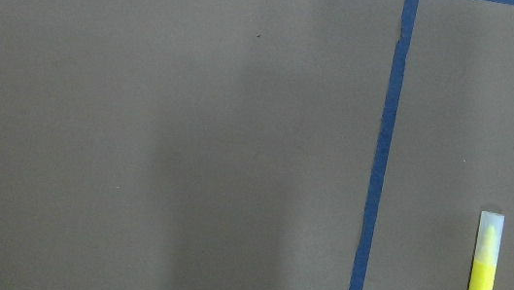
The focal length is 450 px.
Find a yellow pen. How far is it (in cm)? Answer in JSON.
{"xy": [480, 280], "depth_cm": 32.8}
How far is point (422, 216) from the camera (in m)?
0.34
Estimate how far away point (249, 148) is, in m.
0.35
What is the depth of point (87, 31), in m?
0.36
